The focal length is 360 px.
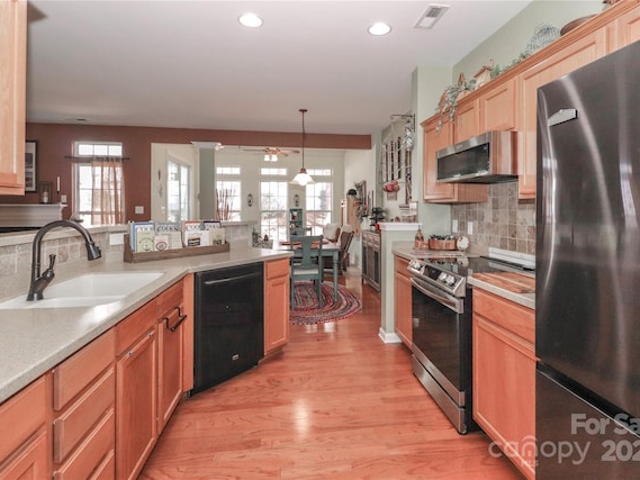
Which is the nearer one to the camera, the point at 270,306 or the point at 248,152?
the point at 270,306

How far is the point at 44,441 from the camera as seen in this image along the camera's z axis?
92cm

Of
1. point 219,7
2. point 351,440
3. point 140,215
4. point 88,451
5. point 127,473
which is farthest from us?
point 140,215

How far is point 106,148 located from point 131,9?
166 inches

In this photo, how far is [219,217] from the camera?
940 cm

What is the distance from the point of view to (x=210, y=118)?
5.55 metres

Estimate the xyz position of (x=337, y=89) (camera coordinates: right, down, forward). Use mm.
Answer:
(209, -1729, 4184)

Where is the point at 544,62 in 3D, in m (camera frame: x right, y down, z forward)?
(1.13, -0.90, 1.82)

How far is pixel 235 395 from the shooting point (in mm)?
2453

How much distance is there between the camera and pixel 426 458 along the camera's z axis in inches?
70.8

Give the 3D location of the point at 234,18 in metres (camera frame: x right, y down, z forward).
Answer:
(-0.62, -1.62, 2.68)

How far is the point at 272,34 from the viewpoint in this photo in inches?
114

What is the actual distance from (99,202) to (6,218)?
1187mm

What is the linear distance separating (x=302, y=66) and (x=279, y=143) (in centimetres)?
297

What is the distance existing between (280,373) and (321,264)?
2027 millimetres

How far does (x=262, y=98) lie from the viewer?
4.56 meters

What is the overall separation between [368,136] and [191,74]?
12.0ft

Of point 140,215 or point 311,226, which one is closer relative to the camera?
point 140,215

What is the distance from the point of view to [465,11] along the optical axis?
253 centimetres

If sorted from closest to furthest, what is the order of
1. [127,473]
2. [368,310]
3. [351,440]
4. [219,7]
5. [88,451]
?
[88,451], [127,473], [351,440], [219,7], [368,310]

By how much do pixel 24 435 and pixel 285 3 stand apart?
8.66 ft

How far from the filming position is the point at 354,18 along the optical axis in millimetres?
2636

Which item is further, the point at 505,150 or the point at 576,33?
the point at 505,150
